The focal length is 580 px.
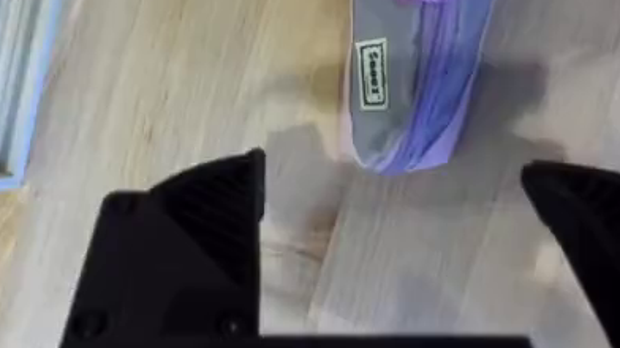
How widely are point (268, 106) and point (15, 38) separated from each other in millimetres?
193

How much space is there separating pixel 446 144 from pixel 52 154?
11.23 inches

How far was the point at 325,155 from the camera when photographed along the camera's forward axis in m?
0.393

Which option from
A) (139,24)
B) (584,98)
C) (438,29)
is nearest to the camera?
(438,29)

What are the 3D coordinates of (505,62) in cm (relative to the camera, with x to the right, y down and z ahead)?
(12.4, -7.1, 37.4)

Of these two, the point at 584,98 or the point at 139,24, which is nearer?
the point at 584,98

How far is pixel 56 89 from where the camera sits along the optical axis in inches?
16.56

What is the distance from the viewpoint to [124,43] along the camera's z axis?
410 millimetres

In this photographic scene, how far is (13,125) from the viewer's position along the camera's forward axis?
414 mm

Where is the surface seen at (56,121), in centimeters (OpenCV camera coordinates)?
(-19.2, -4.0, 42.2)

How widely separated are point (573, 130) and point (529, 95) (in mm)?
34

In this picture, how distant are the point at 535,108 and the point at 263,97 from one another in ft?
0.577

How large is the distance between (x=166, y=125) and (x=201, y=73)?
46mm

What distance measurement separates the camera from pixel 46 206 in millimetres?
426

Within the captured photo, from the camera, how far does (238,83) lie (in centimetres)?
39.9

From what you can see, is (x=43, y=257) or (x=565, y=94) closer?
(x=565, y=94)

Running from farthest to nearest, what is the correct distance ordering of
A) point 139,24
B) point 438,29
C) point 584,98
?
point 139,24 → point 584,98 → point 438,29

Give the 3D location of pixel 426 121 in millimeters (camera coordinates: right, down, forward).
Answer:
(62, -29, 313)

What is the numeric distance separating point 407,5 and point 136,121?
0.218 m

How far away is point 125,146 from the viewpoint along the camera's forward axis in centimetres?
41.4

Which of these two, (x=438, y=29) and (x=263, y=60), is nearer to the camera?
(x=438, y=29)

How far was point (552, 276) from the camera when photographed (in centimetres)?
37.7

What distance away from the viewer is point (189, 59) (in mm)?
404
